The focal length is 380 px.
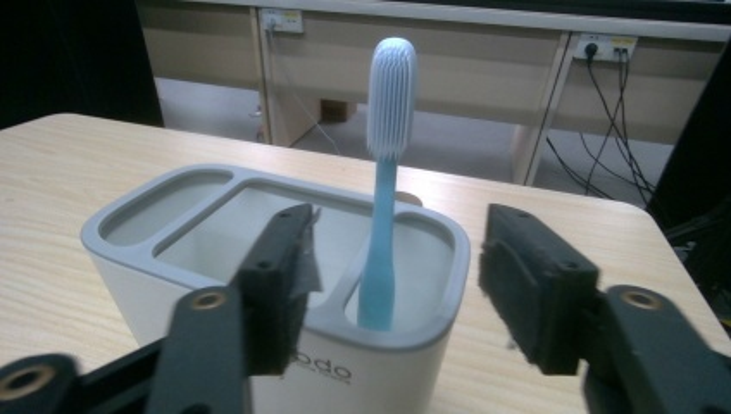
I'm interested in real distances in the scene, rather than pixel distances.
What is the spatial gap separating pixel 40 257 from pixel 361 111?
2206 millimetres

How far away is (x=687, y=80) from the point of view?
1231 millimetres

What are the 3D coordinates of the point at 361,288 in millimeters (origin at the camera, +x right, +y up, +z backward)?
(-1, -29, -133)

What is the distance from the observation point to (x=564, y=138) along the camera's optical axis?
6.850 ft

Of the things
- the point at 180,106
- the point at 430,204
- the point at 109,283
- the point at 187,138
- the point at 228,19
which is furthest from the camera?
the point at 180,106

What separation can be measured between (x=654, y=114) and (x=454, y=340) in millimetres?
1498

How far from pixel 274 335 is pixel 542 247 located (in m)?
0.056

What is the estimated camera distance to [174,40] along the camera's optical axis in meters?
1.639

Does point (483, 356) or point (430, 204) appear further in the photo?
point (430, 204)

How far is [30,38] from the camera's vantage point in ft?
3.681

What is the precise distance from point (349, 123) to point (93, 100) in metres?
1.273

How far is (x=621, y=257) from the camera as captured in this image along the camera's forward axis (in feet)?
1.045

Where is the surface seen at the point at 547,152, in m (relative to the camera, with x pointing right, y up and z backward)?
(0.971, 0.288, -1.990)

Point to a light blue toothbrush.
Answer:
(383, 173)

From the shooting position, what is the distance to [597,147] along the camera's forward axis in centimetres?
200.4

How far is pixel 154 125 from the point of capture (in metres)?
1.276

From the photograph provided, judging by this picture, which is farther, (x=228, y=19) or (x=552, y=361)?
(x=228, y=19)

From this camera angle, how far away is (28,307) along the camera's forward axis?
250 mm
